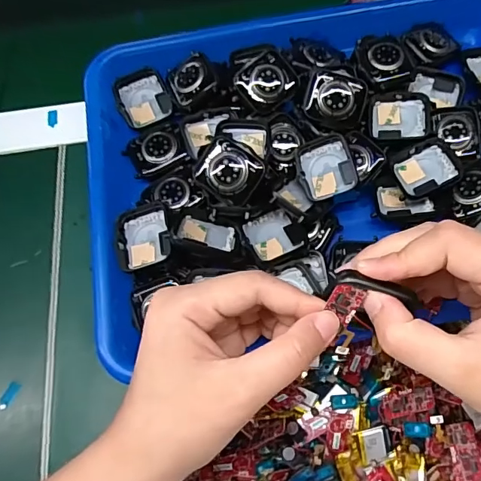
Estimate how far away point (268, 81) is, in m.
0.312
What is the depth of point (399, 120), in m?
0.309
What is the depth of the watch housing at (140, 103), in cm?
33.5
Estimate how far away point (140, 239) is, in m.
0.277
